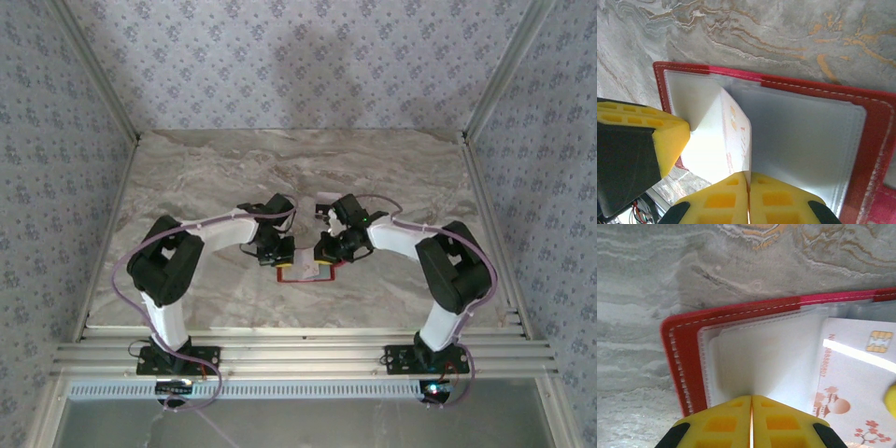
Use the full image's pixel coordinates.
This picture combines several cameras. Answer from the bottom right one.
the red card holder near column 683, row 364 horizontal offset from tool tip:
left 28 millimeters
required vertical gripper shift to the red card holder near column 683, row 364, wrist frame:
up 29 millimeters
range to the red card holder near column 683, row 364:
74 millimeters
